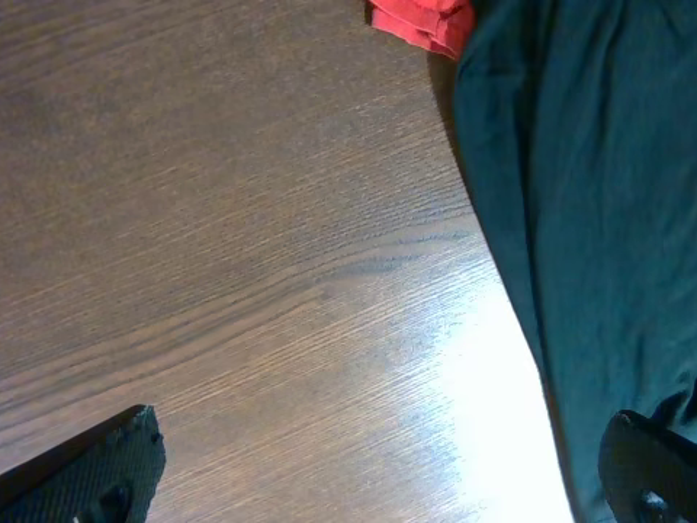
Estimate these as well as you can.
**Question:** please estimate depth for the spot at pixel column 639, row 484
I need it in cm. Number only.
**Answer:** 7.8

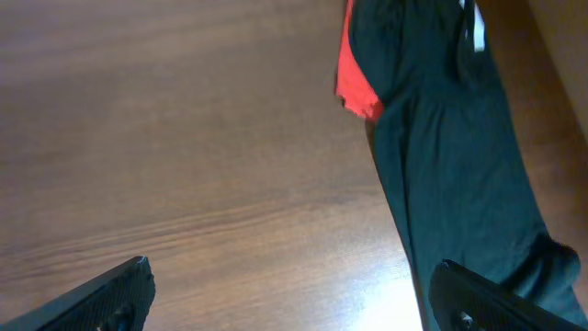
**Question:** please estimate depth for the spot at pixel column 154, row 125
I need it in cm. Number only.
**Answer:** 42.5

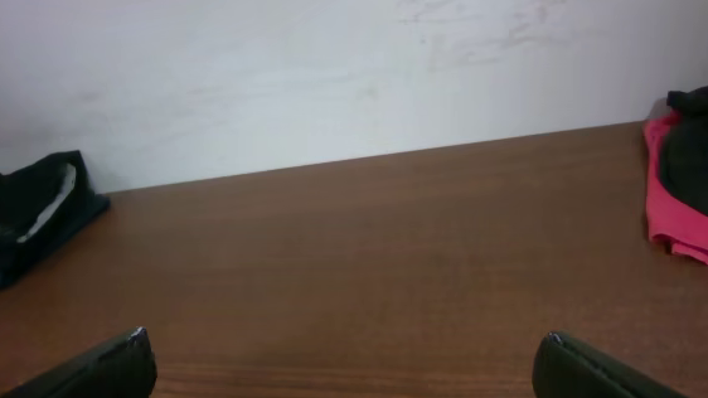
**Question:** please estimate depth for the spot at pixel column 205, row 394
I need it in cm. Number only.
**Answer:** 30.6

